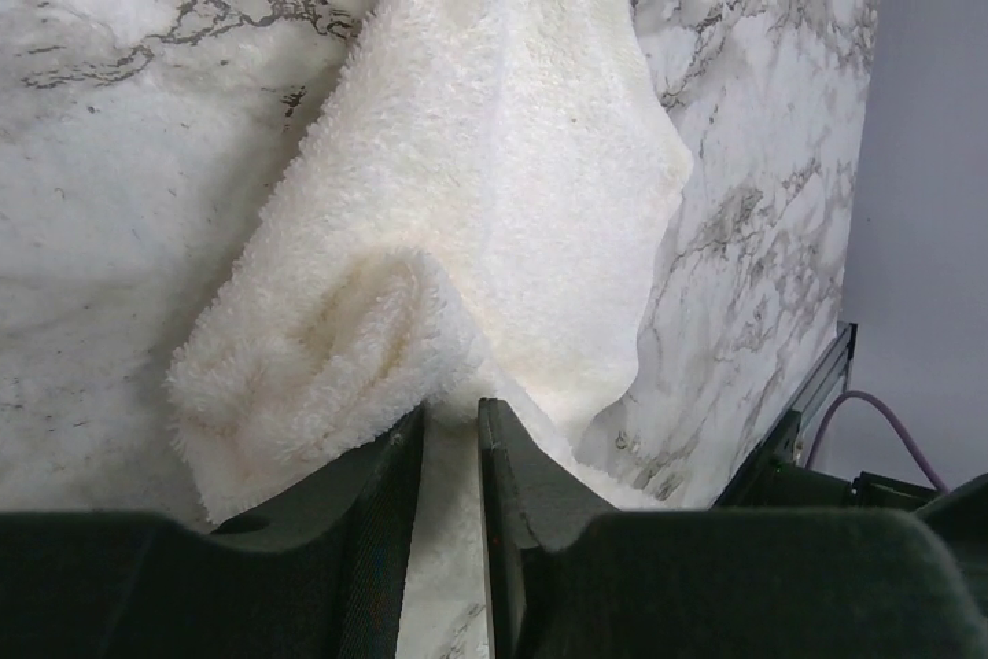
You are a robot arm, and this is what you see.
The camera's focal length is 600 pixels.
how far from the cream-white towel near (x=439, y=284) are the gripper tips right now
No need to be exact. Around 4 centimeters
